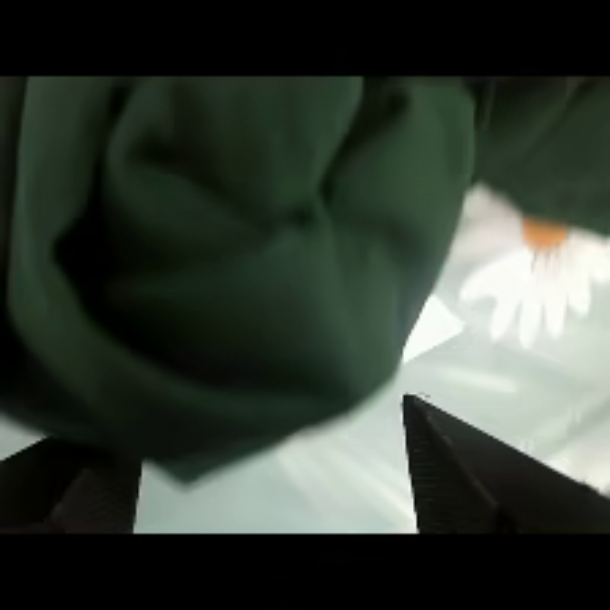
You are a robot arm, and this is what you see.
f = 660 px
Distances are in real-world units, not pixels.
Operator: Between point (581, 251) and point (431, 347), what's the distance?
Robot: ~9.9 cm
Operator: How far back is point (537, 336) relative to point (17, 445), as seen by the camera?
Robot: ~11.3 cm
Operator: How far does point (325, 502) lie from the point of view of this shot?
Robot: ~28.4 cm
Operator: Give me the depth of point (426, 398).
Robot: ~29.9 cm
Operator: Tell me the distance between the camera and point (377, 418).
Robot: ~28.7 cm
Operator: Please report the distance between the lens and point (431, 347).
Robot: ~29.3 cm
Operator: Give the depth of point (581, 251) relative to the camera.
Robot: ~32.5 cm
